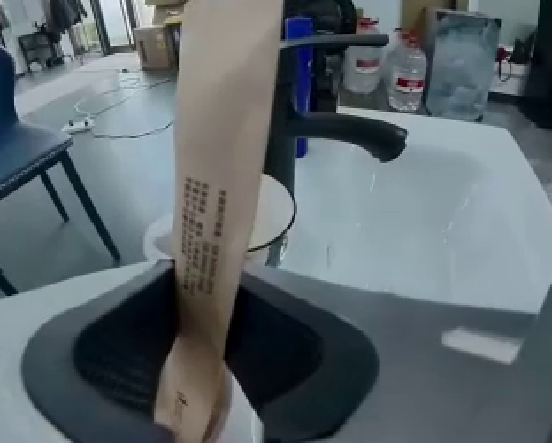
If I'm looking through this camera, how far away is the point at (124, 105)? ~1.7 m
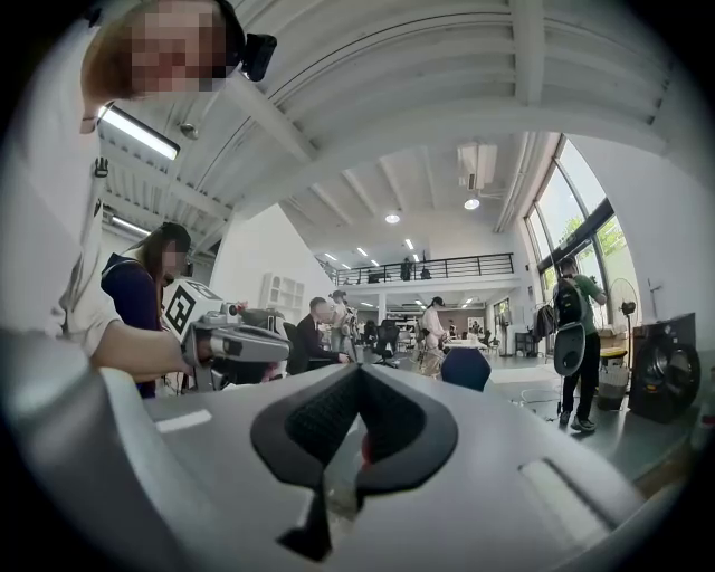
If I'm looking through this camera, how far away is the point at (297, 256)? ~4.1 m
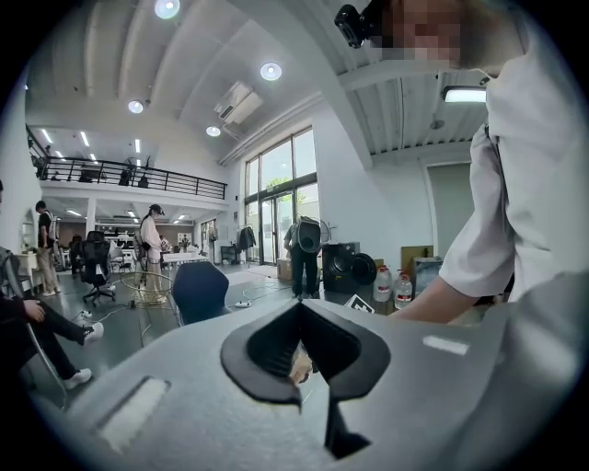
If I'm looking through this camera, how far away is the point at (352, 178)? ~2.9 m
